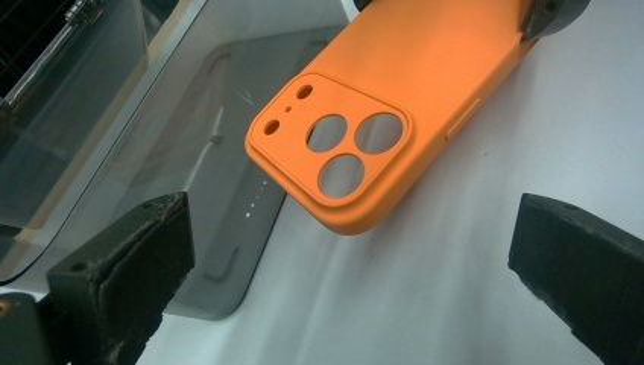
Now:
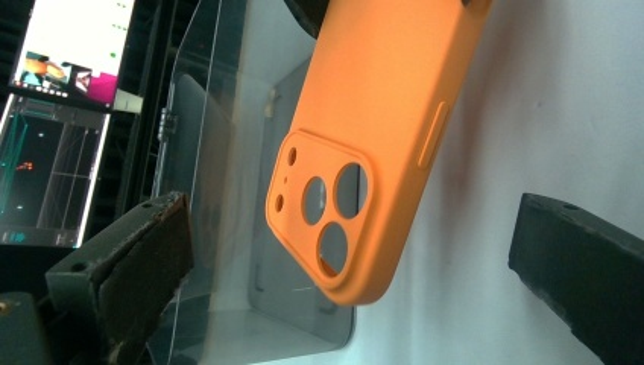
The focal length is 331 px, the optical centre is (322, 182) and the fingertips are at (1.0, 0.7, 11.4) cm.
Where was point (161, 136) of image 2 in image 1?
[71, 16]
